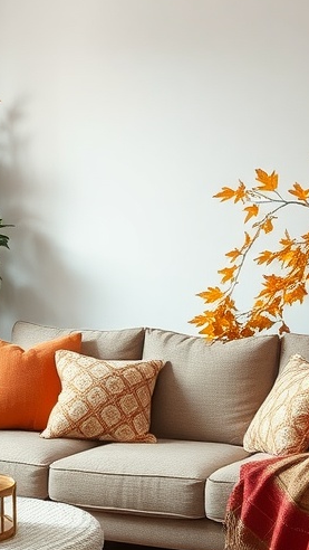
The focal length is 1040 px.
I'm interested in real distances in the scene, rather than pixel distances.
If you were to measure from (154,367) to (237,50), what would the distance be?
5.03ft

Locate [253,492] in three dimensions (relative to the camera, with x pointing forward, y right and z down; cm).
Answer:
(337, 32, 71)

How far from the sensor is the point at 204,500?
356 cm

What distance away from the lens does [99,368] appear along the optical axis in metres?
4.25

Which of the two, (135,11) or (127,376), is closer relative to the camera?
(127,376)

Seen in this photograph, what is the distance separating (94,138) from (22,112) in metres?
0.44

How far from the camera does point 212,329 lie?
4354 mm

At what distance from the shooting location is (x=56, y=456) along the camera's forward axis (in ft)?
12.9

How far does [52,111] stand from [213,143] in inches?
35.2

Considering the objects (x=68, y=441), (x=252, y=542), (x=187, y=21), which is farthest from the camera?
(x=187, y=21)

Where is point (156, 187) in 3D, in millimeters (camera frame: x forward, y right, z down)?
(4977, 10, -418)

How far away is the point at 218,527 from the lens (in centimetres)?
357

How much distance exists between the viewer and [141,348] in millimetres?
4563

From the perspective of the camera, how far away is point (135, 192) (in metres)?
5.03

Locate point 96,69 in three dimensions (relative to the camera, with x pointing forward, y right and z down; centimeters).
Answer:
(510, -28, -100)

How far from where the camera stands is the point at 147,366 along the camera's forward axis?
14.1 ft

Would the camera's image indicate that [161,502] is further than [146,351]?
No

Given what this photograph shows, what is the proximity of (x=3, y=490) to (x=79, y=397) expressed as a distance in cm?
142

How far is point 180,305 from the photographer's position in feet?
16.1

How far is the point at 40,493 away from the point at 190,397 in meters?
0.77

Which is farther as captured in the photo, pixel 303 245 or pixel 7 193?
pixel 7 193

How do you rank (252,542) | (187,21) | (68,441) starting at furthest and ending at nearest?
(187,21), (68,441), (252,542)

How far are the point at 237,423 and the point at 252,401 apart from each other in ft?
0.35
